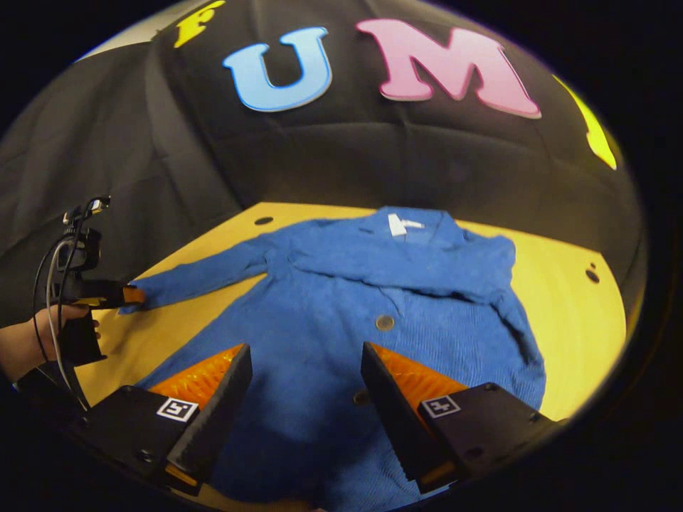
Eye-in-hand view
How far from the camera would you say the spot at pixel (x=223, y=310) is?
30.2 centimeters.

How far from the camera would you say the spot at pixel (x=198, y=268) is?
39.8 centimeters.

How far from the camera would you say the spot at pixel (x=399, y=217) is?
52.5 centimeters.

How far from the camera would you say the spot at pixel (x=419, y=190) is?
51.3 centimeters.

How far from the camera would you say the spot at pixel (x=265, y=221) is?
60.5 centimeters.

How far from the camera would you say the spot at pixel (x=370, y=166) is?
52.3 centimeters.

